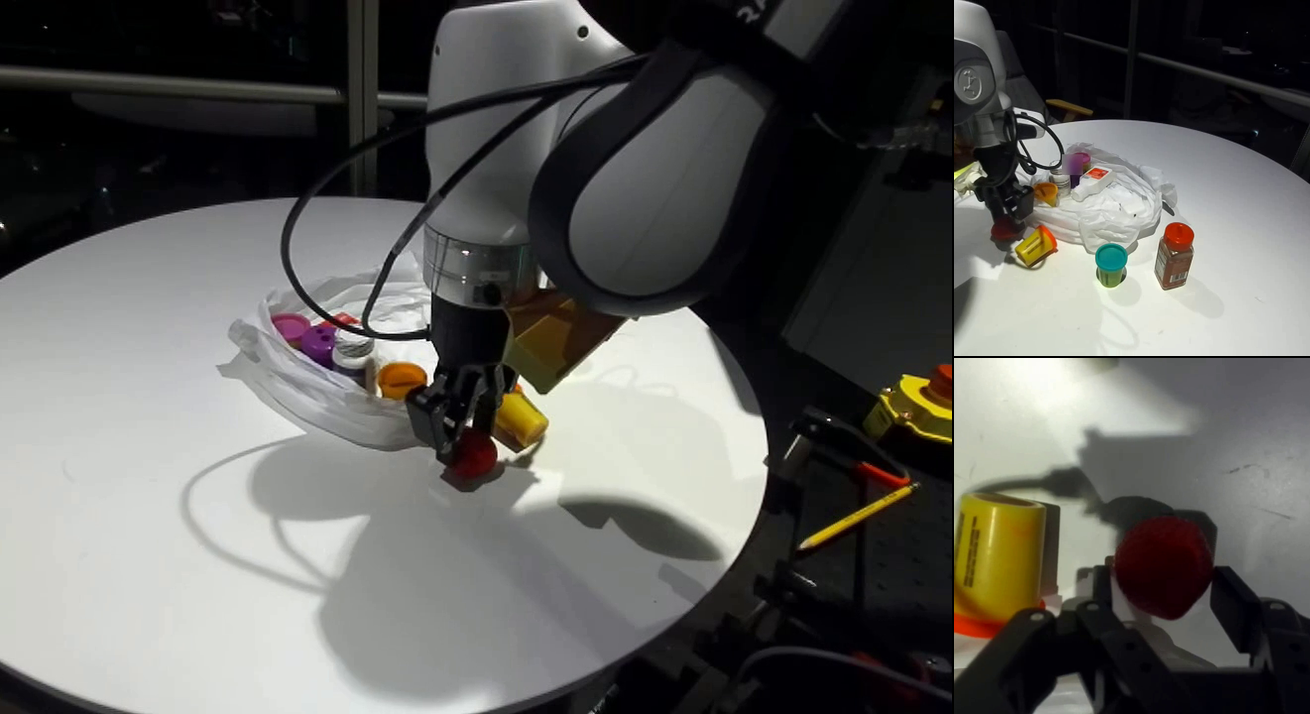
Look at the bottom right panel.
the point at (1253, 507) distance from viewpoint (centimeters):
18.8
the yellow tub @ (996, 555) depth (from camera) (centimeters):
14.6
camera-to-point at (1199, 625) distance (centimeters):
20.9
camera-to-point at (1252, 397) distance (centimeters):
17.1
the point at (1039, 409) camera range (centimeters):
16.7
the point at (1026, 511) distance from viewpoint (centimeters):
15.1
estimated depth of the point at (1153, 429) (centimeters):
17.3
distance from camera to the point at (1208, 606) (centimeters):
20.5
